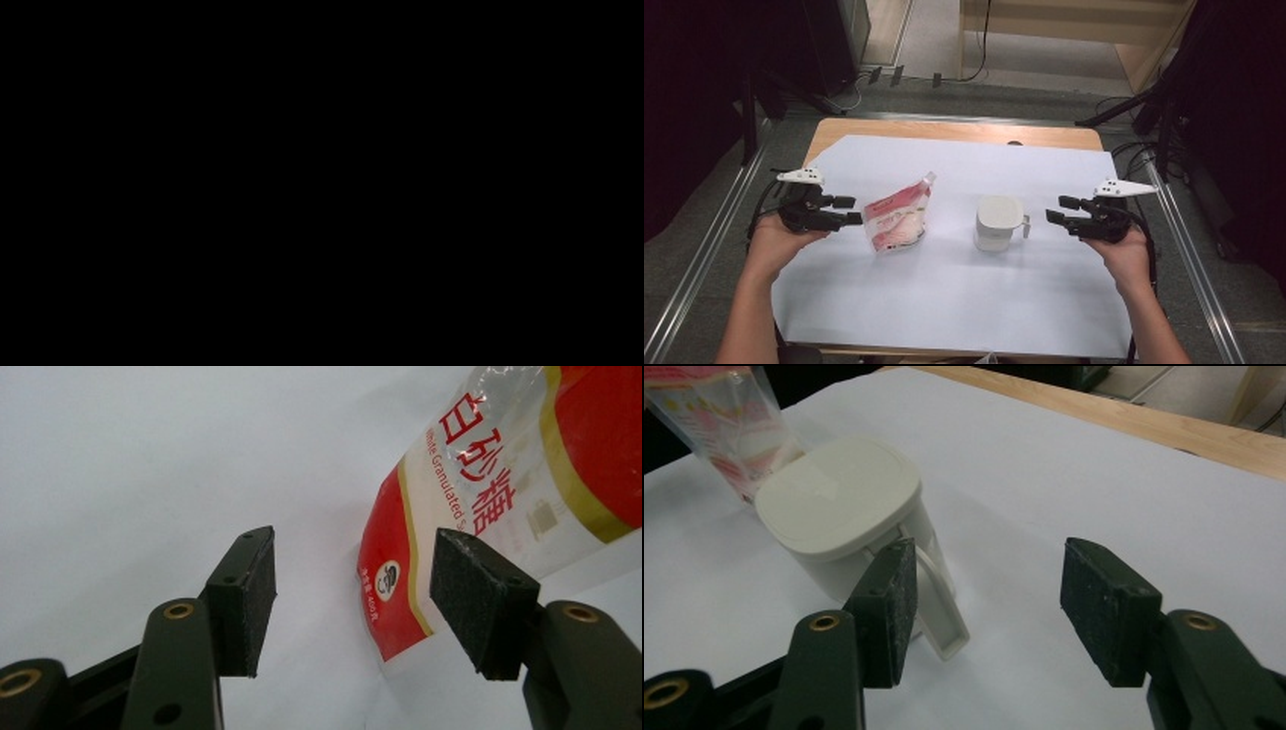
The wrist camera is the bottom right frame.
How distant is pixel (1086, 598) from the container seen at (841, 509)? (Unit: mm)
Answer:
Roughly 125 mm
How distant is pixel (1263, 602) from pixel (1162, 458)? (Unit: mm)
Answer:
Roughly 155 mm
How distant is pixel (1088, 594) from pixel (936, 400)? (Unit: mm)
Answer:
Roughly 441 mm
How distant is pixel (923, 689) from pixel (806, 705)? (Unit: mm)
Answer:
Roughly 168 mm
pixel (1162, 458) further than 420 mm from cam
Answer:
No
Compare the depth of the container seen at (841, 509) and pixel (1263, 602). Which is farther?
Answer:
Pixel (1263, 602)
